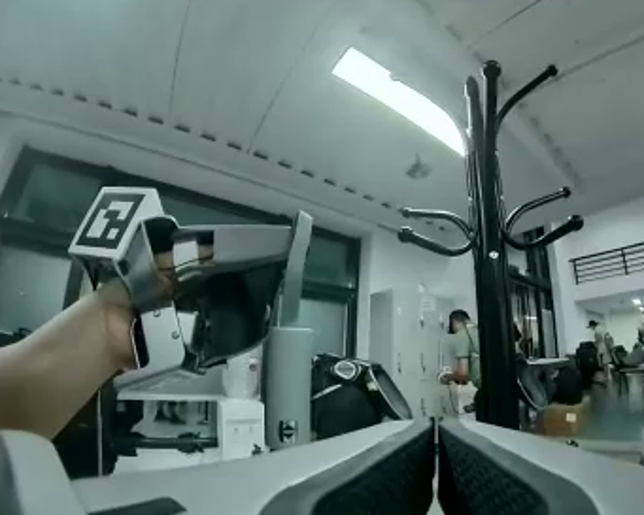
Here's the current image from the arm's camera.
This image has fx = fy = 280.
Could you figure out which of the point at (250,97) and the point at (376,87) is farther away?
the point at (250,97)
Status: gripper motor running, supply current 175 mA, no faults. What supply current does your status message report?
175 mA
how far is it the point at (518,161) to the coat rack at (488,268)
approx. 2.37 m
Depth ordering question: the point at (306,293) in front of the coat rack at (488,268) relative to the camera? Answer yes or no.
no
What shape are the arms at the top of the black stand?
Curved hooks with rounded tips
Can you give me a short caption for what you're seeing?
A hand holds a gripper device with a marker on it near a black coat stand in a busy indoor room.
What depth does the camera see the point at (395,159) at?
approx. 2.41 m
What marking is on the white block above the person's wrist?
It has a black-and-white square fiducial marker on it.
